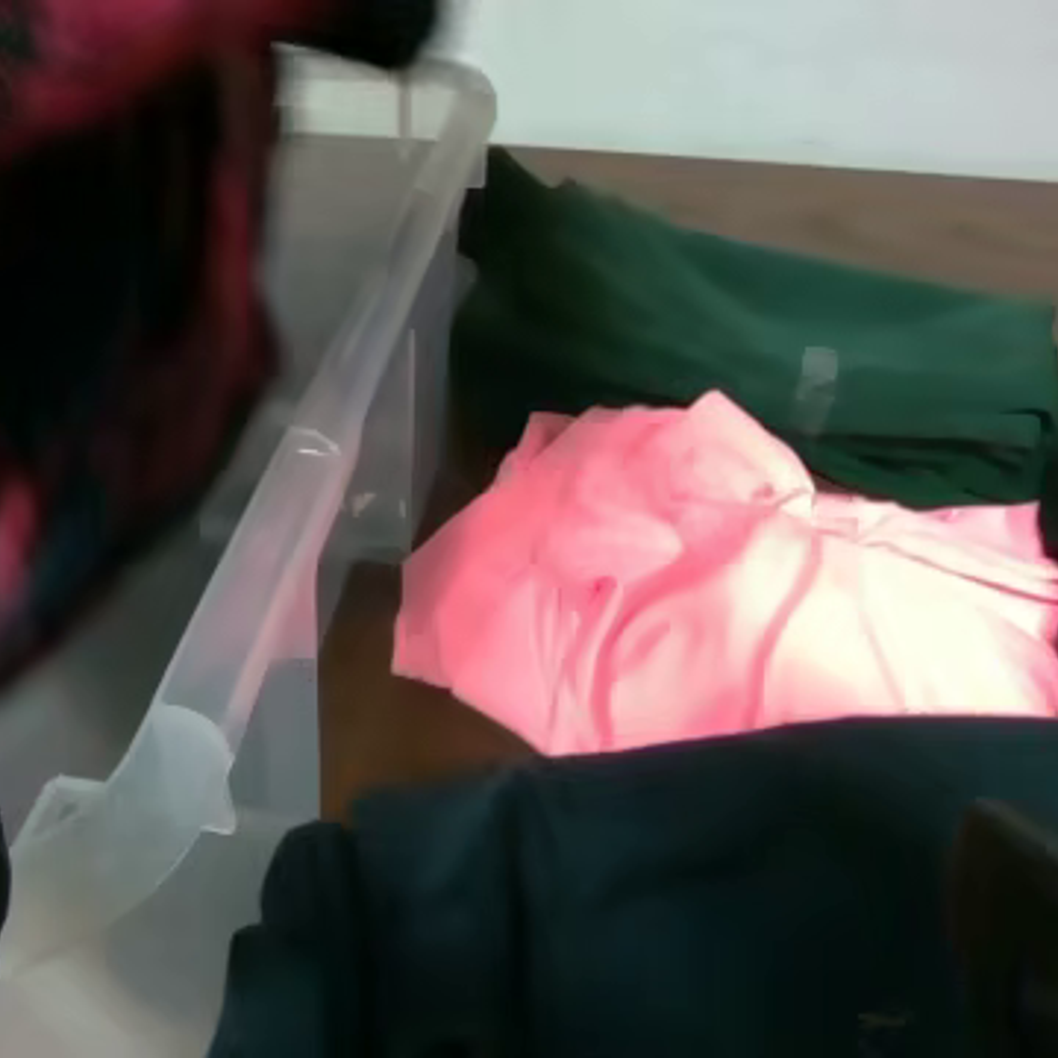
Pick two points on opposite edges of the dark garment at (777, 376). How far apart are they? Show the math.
Actual span ≈ 21.3 cm
Edge pixels: (473, 291), (1050, 454)
Apparent span = √((1050 - 473)² + (454 - 291)²) = 600 px
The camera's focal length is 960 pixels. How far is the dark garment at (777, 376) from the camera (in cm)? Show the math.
Depth = focal length × actual span / apparent span = 960 × 21.3 / 600 = 34.1 cm
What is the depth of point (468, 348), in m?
0.37
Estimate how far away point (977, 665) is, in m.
0.25
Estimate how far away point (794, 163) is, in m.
0.57
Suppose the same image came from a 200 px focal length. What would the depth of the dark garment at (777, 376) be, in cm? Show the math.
Depth = focal length × actual span / apparent span = 200 × 21.3 / 600 = 7.1 cm
